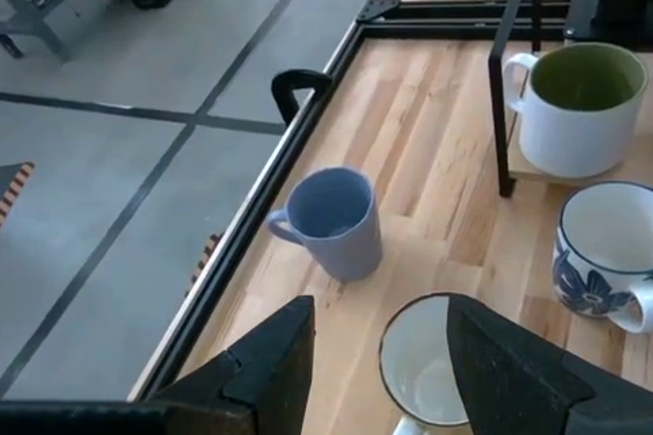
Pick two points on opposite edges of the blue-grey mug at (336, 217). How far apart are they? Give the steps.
Real span ≈ 11.3 cm
Edge pixels: (295, 187), (382, 251)
Span in the image = √((382 - 295)² + (251 - 187)²) = 108 px
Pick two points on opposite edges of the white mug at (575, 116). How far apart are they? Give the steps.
Real span ≈ 12.3 cm
Edge pixels: (575, 44), (575, 176)
Span in the image = 176 - 44 = 132 px
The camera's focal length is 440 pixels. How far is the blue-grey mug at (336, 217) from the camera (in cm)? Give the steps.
Depth = focal length · real span / span in the image = 440 · 11.3 / 108 = 46.0 cm
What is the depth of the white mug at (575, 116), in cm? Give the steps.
Depth = focal length · real span / span in the image = 440 · 12.3 / 132 = 41.0 cm
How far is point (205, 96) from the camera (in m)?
2.323
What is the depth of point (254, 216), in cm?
55.9
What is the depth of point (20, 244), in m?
2.040
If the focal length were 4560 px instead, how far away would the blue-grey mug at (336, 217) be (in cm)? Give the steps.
Depth = focal length · real span / span in the image = 4560 · 11.3 / 108 = 477.1 cm
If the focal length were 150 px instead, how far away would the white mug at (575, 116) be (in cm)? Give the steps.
Depth = focal length · real span / span in the image = 150 · 12.3 / 132 = 14.0 cm
